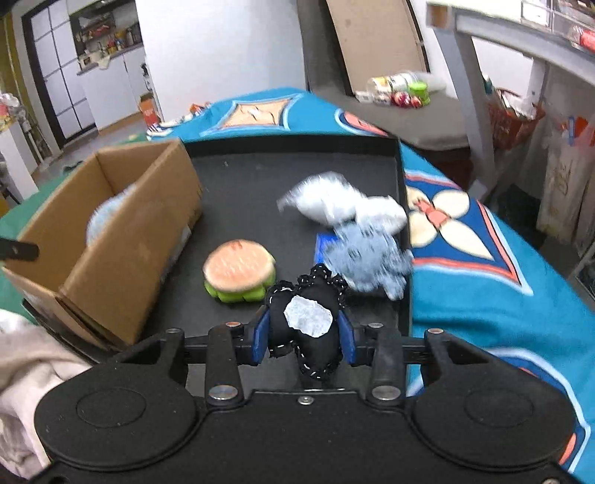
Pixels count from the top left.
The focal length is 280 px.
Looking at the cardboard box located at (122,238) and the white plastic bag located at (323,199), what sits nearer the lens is the cardboard box.
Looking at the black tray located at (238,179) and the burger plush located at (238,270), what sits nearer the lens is the burger plush.
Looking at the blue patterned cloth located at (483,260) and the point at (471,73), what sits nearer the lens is the blue patterned cloth located at (483,260).
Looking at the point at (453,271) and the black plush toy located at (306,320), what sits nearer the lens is the black plush toy located at (306,320).
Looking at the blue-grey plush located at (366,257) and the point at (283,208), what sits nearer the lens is the blue-grey plush located at (366,257).
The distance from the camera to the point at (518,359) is 16.2 centimeters.
